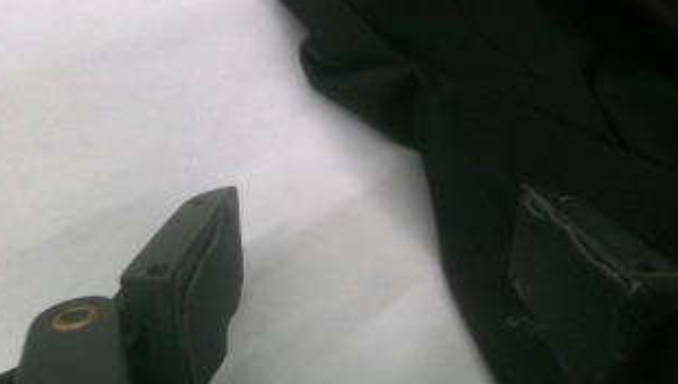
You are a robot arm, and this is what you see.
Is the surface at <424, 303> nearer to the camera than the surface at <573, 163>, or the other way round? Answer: the surface at <424, 303>
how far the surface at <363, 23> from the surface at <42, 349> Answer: around 4.9 inches
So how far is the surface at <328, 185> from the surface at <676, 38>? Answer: around 5.9 inches
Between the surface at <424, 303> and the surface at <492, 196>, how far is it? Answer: around 1.4 inches
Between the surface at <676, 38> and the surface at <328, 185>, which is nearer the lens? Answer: the surface at <328, 185>
